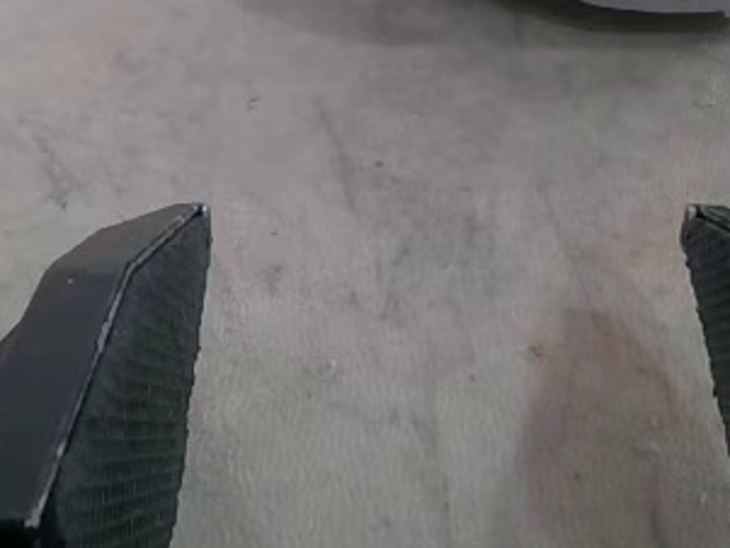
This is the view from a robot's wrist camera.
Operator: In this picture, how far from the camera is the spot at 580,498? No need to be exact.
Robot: It's roughly 93 mm from the lens.
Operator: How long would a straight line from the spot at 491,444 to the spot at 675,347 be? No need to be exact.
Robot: Estimated: 24 mm.
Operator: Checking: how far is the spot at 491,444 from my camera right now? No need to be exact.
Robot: 97 mm or so.
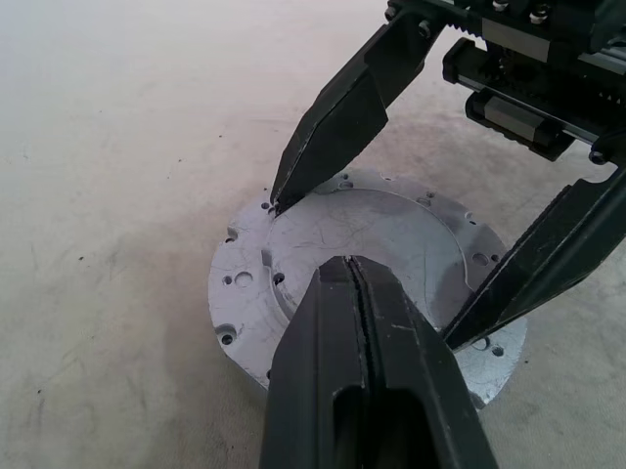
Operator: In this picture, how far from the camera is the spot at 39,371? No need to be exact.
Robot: It's roughly 129 mm from the lens.
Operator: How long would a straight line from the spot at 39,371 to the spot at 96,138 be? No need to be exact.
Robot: Estimated: 152 mm.
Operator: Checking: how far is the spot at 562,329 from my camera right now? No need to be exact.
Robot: 141 mm or so.
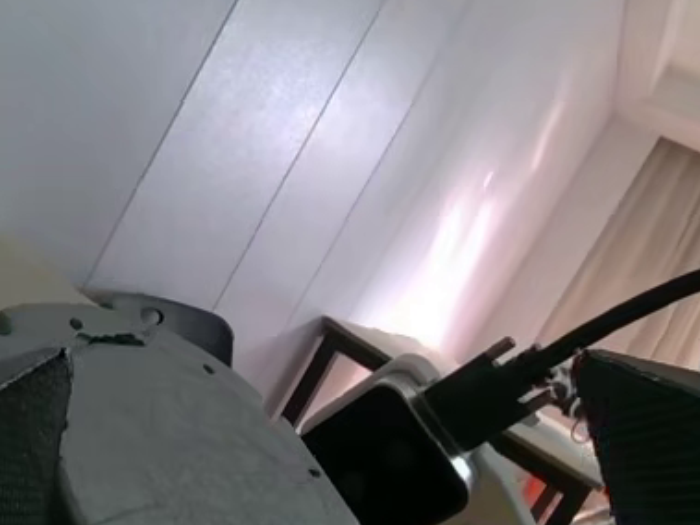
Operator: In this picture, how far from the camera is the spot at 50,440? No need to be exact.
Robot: It's roughly 85 mm from the lens.
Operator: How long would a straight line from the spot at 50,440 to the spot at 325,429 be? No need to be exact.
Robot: Estimated: 140 mm.
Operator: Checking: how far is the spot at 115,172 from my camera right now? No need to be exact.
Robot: 924 mm or so.
